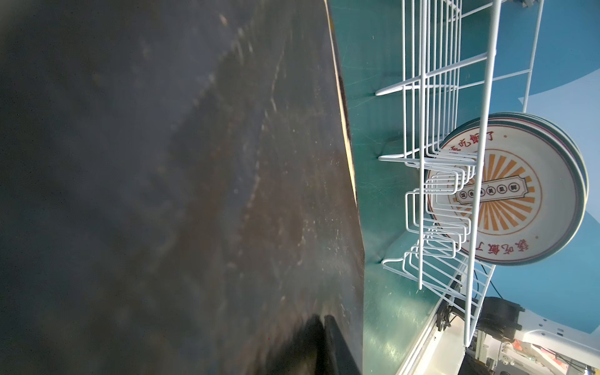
closer to camera: the spot at pixel (383, 192) or the spot at pixel (542, 282)?
Answer:
Checking the spot at pixel (383, 192) against the spot at pixel (542, 282), the one with less depth is the spot at pixel (383, 192).
In three-dimensional space, how far apart are the round plates at (519, 194) and the spot at pixel (522, 57)? No need to be exact.
Answer:
As the crow flies, the round plates at (519, 194) to the spot at pixel (522, 57) is 59 cm.
If you measured straight from the spot at pixel (258, 109) to the spot at pixel (385, 336) with a ruler, what would you get? No need to be exact.
Answer:
Measured point to point, the spot at pixel (258, 109) and the spot at pixel (385, 336) are 44 cm apart.
Out of the spot at pixel (385, 336) and the spot at pixel (382, 192), which one is the farther away?
Answer:
In this photo, of the spot at pixel (385, 336) and the spot at pixel (382, 192), the more distant one is the spot at pixel (385, 336).
Please compute the straight-line distance between the spot at pixel (542, 282) and the spot at pixel (382, 192). No need to be exact.
Answer:
As the crow flies, the spot at pixel (542, 282) to the spot at pixel (382, 192) is 86 cm.
